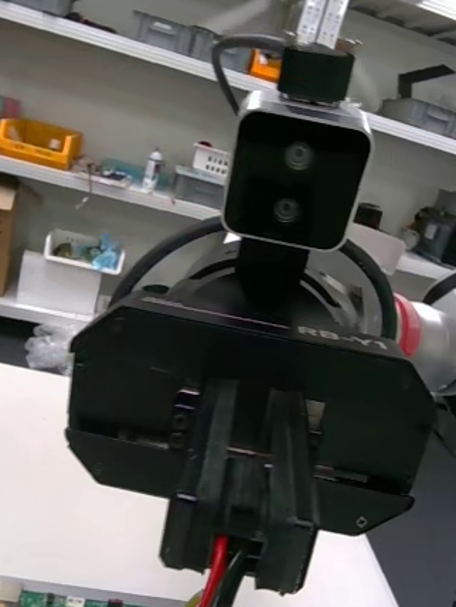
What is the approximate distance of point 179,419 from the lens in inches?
7.25

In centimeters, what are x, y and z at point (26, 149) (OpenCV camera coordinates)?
(-87.9, -67.0, 245.3)

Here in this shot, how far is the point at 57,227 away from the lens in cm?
284.7

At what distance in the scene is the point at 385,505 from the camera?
18.0 centimetres

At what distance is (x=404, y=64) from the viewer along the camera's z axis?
278.4 centimetres

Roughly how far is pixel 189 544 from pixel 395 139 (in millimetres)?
3306

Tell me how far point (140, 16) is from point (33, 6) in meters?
0.446

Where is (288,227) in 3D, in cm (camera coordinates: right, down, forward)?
(2.0, -2.5, 18.7)

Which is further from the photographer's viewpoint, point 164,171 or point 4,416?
point 164,171

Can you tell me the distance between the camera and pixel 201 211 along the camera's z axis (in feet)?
8.591

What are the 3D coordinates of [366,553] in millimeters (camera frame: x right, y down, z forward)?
(188, 342, 733)

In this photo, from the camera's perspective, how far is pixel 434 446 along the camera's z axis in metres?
2.794

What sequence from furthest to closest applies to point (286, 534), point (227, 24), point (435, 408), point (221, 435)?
point (227, 24) → point (435, 408) → point (221, 435) → point (286, 534)

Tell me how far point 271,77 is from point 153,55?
509mm

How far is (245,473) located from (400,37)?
9.947 feet

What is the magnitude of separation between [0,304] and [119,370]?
8.752 feet

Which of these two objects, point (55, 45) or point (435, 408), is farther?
point (55, 45)

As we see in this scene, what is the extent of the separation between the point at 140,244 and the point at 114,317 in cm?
278.2

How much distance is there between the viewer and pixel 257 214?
186 mm

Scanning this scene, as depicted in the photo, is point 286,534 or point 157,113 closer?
point 286,534

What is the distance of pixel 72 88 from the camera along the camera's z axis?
9.125ft

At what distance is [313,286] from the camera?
0.782ft

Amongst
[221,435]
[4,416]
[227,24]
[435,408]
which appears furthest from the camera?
[227,24]
